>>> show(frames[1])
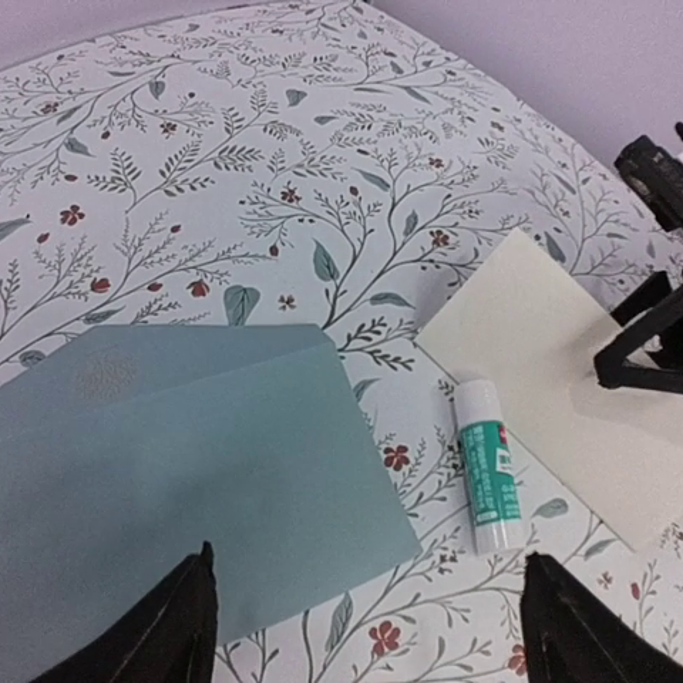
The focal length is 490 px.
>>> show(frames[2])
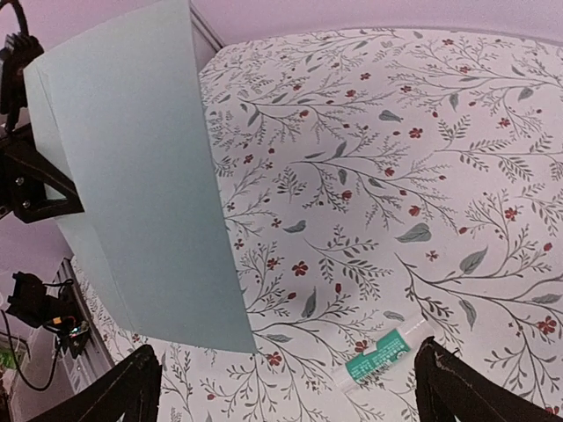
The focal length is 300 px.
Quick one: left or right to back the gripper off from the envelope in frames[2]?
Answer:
right
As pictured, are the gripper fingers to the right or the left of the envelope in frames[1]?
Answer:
right
